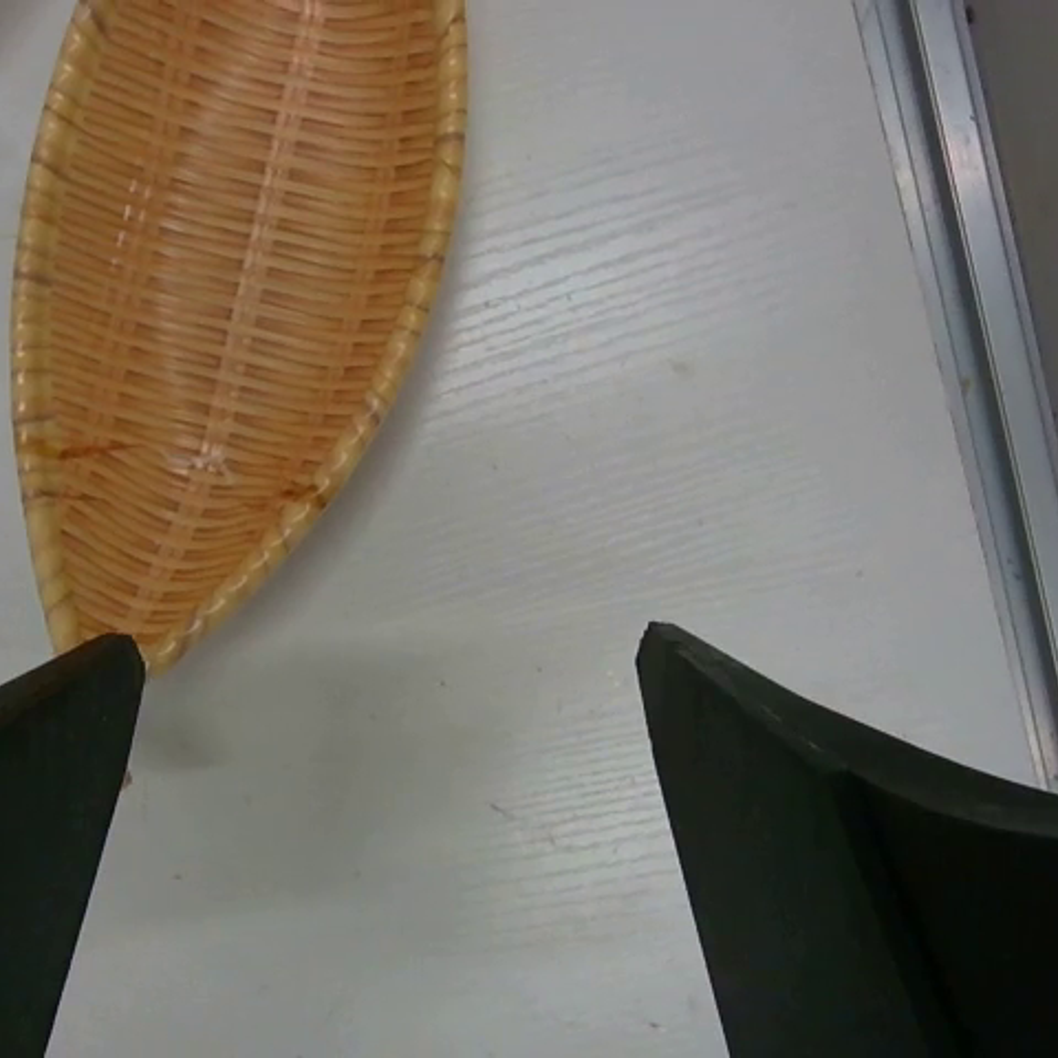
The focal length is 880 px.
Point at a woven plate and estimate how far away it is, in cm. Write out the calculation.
Location: (245, 170)
Opposite edges: (14, 336), (417, 336)
Apparent size = 417 − 14 = 403 px
Real size ≈ 10.1 cm
Depth = focal length × real size / apparent size = 880 × 10.1 / 403 = 22.1 cm
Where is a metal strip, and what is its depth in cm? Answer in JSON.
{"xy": [915, 38], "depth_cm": 23.8}
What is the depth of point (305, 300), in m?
0.230
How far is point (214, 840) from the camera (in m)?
0.257
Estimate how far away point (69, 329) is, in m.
0.223
